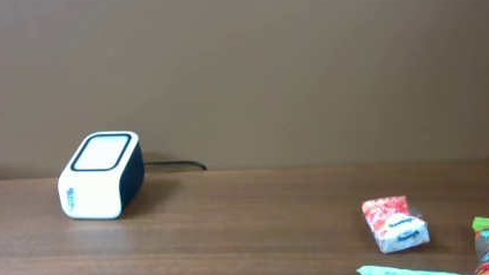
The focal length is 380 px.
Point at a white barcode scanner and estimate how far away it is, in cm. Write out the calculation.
Location: (103, 175)
Opposite edges: (61, 175), (143, 175)
Size in pixels = 143 - 61 = 82 px
Actual size ≈ 11.0 cm
Depth = focal length · actual size / size in pixels = 380 · 11.0 / 82 = 51.0 cm
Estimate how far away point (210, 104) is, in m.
0.596
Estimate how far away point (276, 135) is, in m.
0.616
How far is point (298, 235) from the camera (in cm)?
45.0
